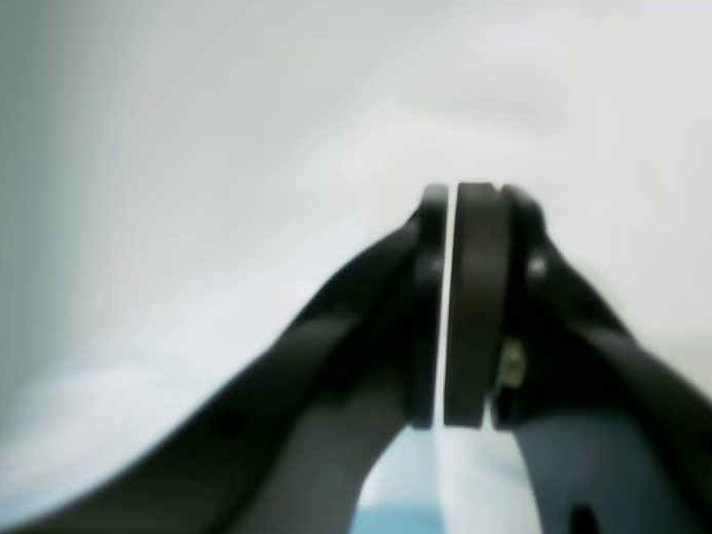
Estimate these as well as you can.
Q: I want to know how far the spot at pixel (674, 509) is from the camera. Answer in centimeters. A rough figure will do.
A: 5 cm
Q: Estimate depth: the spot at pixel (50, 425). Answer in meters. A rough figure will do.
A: 0.20 m
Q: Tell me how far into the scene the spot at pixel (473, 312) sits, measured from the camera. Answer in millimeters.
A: 96 mm
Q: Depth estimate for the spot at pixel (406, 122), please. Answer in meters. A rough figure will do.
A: 0.22 m
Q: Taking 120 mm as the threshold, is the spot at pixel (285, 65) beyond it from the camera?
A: Yes
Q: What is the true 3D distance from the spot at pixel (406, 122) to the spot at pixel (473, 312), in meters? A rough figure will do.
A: 0.14 m
